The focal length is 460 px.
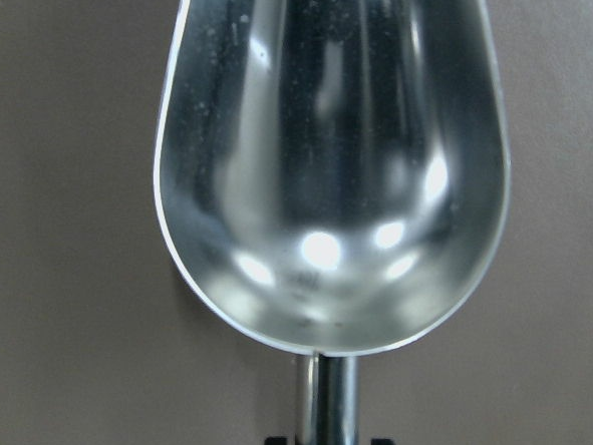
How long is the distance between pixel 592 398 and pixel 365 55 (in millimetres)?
171

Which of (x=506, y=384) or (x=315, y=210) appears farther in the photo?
(x=506, y=384)

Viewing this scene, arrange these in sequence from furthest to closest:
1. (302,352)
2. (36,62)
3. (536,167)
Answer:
(536,167) → (36,62) → (302,352)

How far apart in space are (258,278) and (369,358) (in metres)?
0.068

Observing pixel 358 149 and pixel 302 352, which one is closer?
pixel 302 352

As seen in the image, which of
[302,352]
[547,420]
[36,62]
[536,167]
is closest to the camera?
[302,352]

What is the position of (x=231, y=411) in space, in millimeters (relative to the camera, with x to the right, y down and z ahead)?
(-25, 74, 182)

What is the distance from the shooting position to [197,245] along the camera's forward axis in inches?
5.57

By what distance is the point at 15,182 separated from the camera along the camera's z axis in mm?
159

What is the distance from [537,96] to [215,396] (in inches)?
6.54

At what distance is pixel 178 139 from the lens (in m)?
0.144

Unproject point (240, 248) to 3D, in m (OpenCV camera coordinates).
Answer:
(-0.018, 0.008, 0.147)

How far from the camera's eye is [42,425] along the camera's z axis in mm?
175

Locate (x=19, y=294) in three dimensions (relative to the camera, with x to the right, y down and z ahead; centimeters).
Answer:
(-9.9, 2.6, 16.5)

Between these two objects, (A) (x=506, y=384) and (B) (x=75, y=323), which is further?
(A) (x=506, y=384)

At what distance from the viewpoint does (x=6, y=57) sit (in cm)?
15.1

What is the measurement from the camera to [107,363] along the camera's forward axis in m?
0.173

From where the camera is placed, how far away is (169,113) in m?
0.144

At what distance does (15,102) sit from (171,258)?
2.91 inches

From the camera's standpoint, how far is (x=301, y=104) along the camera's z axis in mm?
156

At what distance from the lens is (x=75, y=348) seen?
171mm

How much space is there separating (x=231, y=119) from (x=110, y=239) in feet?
0.202

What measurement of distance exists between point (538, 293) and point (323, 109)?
114mm
